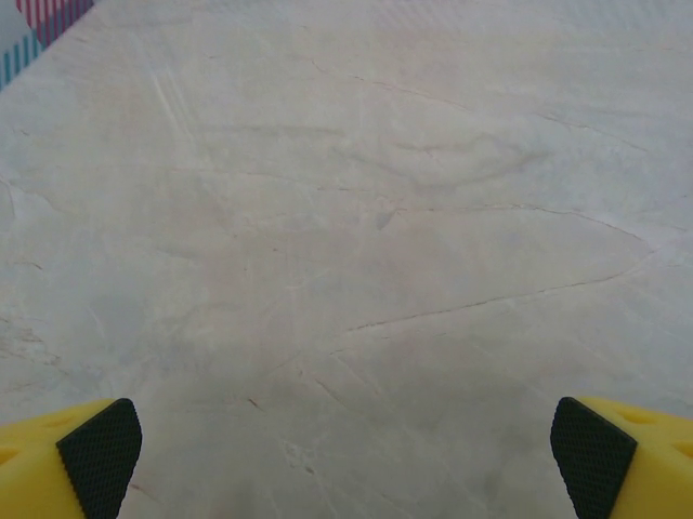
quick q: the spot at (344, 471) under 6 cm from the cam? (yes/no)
No.
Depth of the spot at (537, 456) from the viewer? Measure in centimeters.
About 12 cm.
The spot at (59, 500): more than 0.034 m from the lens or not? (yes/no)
Yes.
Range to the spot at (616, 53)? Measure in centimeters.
About 23 cm.
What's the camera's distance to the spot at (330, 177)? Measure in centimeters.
About 20 cm.
